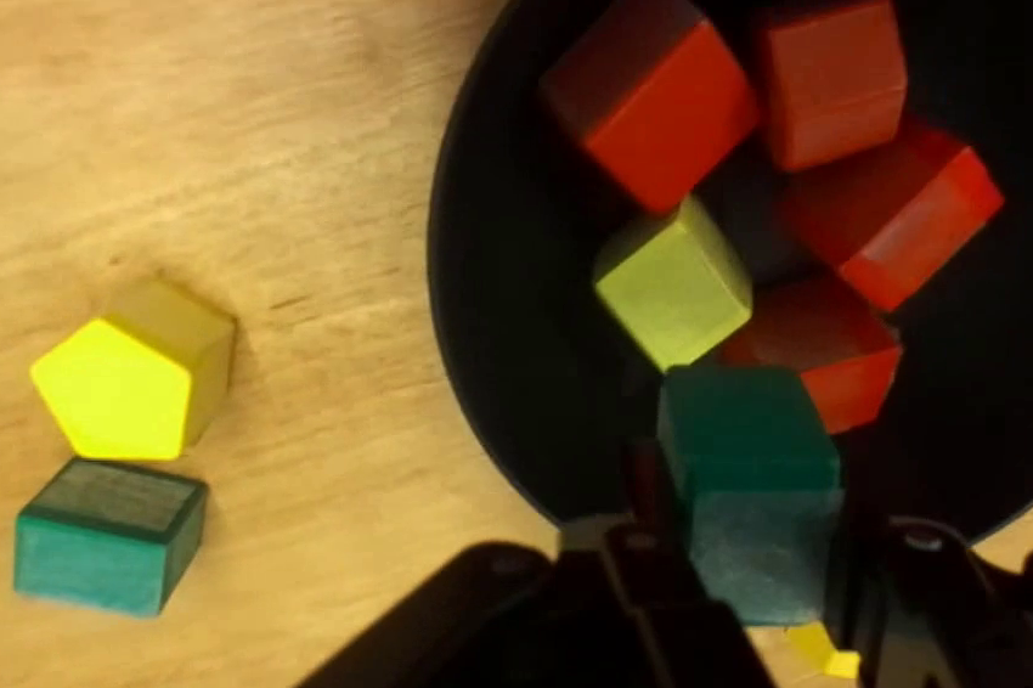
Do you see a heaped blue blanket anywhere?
no
what is distance of the green block seen at x=752, y=432 to the camera
It may not be in the frame, in which case answer "unknown".
approx. 5.9 in
Where in the image can you see a pale yellow block? It may not be in the frame, in which case answer "unknown".
x=676, y=286
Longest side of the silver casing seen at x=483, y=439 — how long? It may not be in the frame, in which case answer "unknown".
unknown
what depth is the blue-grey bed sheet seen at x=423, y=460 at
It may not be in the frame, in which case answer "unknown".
unknown
